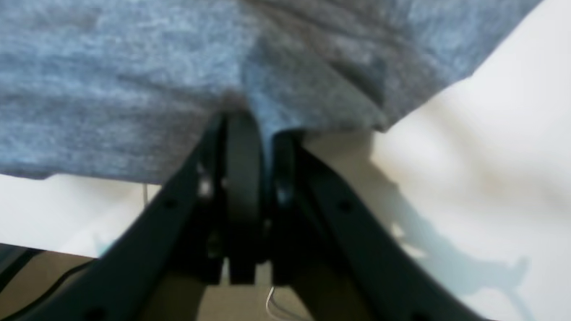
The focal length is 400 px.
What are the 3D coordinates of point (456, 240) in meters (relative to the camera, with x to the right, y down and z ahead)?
(0.070, 0.033, 0.169)

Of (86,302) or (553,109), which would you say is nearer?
(86,302)

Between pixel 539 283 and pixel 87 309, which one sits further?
pixel 539 283

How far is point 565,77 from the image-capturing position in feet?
0.459

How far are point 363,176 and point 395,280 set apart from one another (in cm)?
9.5

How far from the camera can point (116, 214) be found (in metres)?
0.174

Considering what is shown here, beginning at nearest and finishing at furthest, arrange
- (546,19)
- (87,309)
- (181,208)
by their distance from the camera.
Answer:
(87,309), (181,208), (546,19)

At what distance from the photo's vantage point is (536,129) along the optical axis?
0.148m

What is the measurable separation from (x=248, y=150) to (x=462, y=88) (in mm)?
90

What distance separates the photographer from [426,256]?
0.173 m

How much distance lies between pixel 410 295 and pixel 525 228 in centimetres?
12.6

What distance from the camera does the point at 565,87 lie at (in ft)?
0.463

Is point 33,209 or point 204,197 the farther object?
point 33,209

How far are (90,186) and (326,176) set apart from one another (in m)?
0.121

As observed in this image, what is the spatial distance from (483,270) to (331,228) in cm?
12.8

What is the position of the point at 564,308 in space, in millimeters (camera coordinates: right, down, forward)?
(122, 65, 180)

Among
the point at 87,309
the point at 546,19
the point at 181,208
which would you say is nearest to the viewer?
the point at 87,309

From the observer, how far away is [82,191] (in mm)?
171

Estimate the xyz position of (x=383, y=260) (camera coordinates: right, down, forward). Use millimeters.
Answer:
(17, 18, 70)

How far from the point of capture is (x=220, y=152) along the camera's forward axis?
96 mm

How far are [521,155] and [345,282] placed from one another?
0.377 ft

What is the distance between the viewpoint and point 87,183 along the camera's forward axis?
169 mm

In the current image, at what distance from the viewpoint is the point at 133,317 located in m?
0.056
